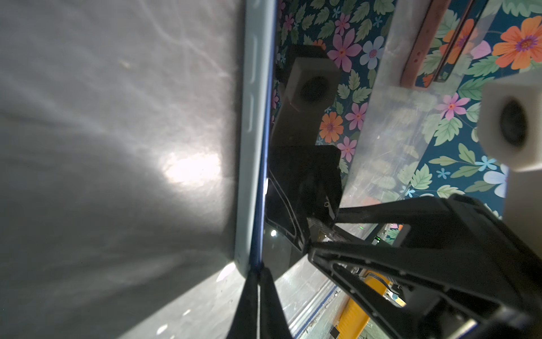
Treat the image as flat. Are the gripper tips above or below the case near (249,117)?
below

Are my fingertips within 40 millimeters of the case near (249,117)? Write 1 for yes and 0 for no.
0

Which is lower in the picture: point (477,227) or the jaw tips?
the jaw tips

